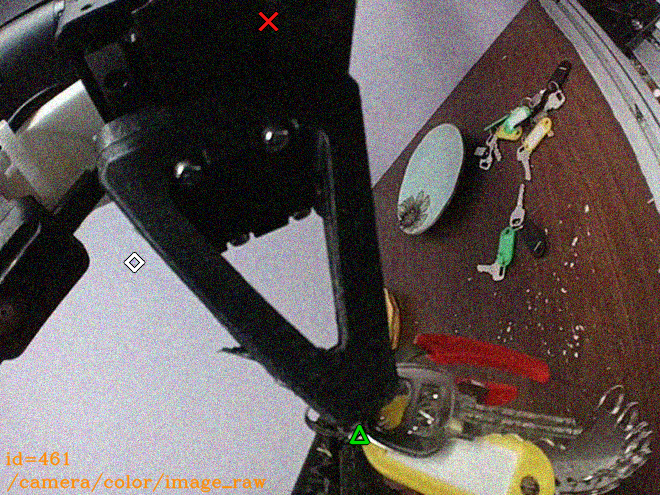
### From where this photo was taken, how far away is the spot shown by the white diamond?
72.5 centimetres

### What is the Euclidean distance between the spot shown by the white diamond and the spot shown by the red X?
79.2 centimetres

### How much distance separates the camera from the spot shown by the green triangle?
7.8 centimetres

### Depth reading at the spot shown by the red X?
6.6 centimetres

